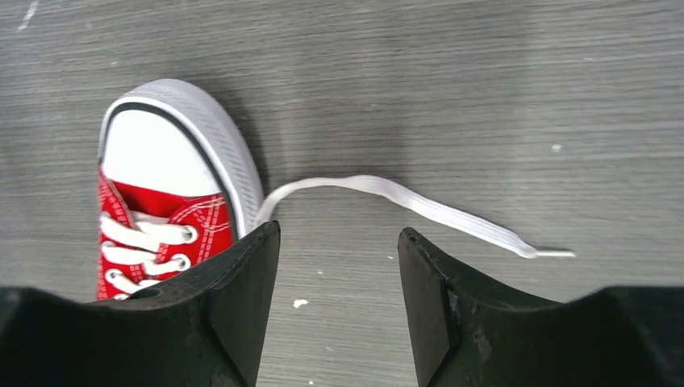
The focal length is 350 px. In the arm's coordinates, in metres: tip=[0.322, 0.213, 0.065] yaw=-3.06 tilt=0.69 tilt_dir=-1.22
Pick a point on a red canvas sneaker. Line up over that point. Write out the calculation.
Red canvas sneaker: pixel (181, 195)
Spot straight below the gripper: (358, 204)
Offset right in the picture ≈ -0.081 m
Offset up in the picture ≈ 0.011 m
Picture right, in the arm's axes = (cos(yaw), sin(yaw)) = (cos(-3.06), sin(-3.06)) = (-0.997, -0.082)
Picture up, in the arm's axes = (-sin(yaw), cos(yaw)) = (0.082, -0.997)
Move = offset right × picture right + offset up × picture up = -0.081 × (-0.997, -0.082) + 0.011 × (0.082, -0.997) = (0.082, -0.004) m
Goal = tip + move = (0.322, 0.213) + (0.082, -0.004) = (0.404, 0.209) m
Length of the move = √(0.082² + (-0.004)²) = 0.082 m
Lined up before the move (within 0.02 m)? 0.082 ≥ 0.02, so no
